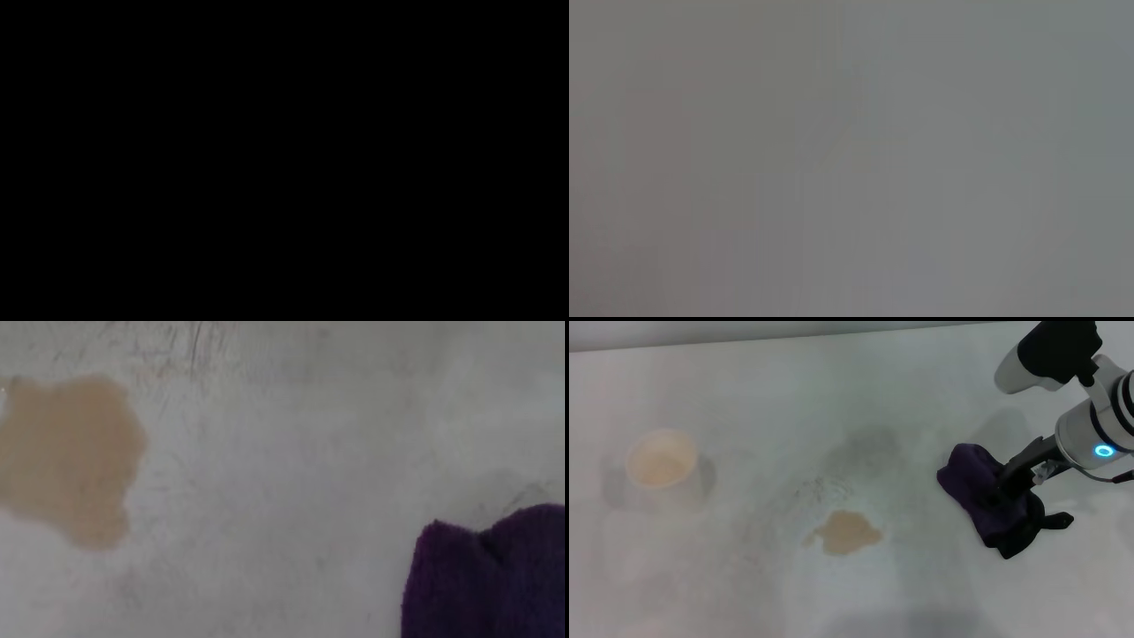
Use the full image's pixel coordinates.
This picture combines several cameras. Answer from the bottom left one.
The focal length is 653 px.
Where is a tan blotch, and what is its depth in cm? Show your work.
Position in the image: (71, 456)
Endpoints: (73, 379), (73, 543)
Size in the image = 543 - 379 = 164 px
True size ~ 6.3 cm
Depth = focal length * true size / size in the image = 653 * 6.3 / 164 = 25.1 cm
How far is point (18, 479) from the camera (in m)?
0.235
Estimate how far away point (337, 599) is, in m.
0.215
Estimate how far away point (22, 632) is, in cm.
21.4
